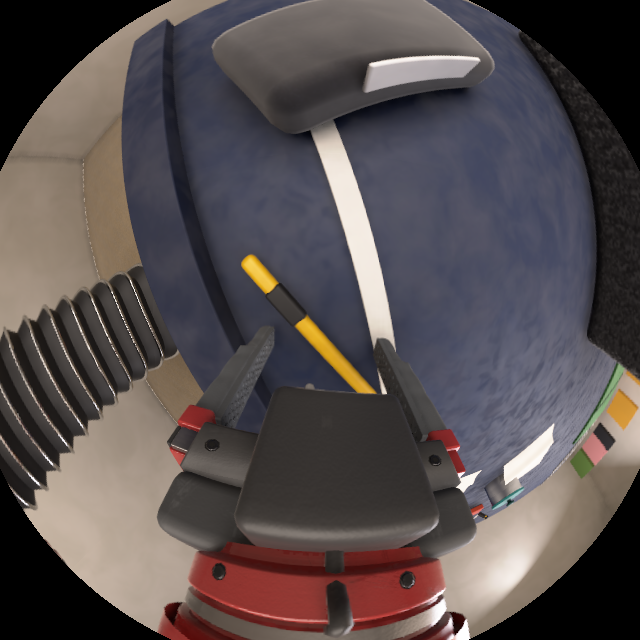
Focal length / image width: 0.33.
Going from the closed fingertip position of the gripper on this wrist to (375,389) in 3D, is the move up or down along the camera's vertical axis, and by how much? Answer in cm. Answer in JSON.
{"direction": "down", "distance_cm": 5.3}

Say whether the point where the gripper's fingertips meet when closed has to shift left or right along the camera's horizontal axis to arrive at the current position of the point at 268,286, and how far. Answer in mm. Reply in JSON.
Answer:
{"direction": "left", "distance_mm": 43}

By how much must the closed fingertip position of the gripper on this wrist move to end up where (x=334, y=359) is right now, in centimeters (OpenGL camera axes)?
(0.8, -1.6, -1.2)

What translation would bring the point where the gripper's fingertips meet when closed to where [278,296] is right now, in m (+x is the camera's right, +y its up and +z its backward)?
(-0.036, 0.035, 0.009)

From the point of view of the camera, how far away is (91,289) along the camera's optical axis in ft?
1.207

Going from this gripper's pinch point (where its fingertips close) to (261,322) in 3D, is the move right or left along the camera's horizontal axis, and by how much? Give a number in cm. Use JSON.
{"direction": "left", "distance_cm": 5.5}

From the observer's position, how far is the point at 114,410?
0.824 m

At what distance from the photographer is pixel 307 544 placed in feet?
0.058

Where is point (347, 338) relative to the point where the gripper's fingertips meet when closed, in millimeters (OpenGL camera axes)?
(20, 1, -15)

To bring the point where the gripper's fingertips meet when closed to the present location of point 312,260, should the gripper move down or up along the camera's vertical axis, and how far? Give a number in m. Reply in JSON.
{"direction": "up", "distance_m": 0.063}

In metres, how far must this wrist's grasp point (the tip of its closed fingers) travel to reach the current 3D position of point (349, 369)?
0.038

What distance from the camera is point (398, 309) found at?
17.2 cm

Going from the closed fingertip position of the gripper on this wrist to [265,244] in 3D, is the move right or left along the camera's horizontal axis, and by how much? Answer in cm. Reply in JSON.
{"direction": "left", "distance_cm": 4.7}

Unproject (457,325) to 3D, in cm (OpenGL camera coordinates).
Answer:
(13.3, -0.5, -17.6)

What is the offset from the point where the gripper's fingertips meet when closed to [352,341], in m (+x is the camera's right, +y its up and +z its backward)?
(0.024, -0.001, -0.016)

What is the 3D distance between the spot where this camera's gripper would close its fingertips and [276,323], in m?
0.045

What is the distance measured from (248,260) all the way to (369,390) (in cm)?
15.7

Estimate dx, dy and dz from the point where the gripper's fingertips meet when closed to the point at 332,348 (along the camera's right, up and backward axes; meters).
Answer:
(0.006, -0.007, -0.009)
